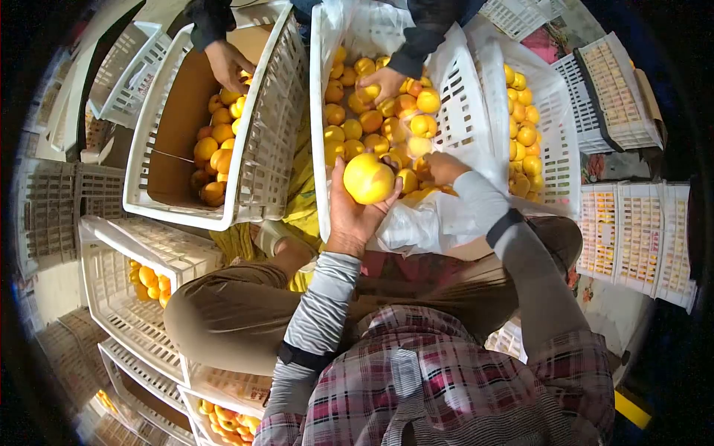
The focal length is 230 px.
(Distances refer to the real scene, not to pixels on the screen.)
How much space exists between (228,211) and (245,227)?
306mm

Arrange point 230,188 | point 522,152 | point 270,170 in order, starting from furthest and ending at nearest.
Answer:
1. point 522,152
2. point 270,170
3. point 230,188

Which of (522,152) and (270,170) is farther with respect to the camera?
(522,152)

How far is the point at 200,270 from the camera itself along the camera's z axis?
17.03 inches

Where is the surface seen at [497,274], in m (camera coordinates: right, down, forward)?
(0.268, 0.086, 0.373)

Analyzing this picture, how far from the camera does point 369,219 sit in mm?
321

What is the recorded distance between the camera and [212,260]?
0.512m

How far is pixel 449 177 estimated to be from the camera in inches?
15.40

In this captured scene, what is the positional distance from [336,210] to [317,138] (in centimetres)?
11.9

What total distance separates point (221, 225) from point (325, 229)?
0.168 metres

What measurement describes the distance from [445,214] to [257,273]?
34.1 centimetres

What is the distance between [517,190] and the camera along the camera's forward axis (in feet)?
1.714

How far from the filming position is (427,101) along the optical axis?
0.498m

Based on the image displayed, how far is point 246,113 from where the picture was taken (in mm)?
297

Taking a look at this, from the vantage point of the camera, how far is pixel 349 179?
30.6cm

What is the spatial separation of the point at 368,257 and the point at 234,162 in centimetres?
46.2

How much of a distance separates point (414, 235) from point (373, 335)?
168 millimetres

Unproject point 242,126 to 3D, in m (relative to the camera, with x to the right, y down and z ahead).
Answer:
(-0.182, -0.162, 0.299)

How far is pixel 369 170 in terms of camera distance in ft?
0.928

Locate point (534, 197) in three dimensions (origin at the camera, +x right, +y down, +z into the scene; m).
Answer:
(0.562, -0.103, 0.561)

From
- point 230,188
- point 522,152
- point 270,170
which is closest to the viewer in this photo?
point 230,188
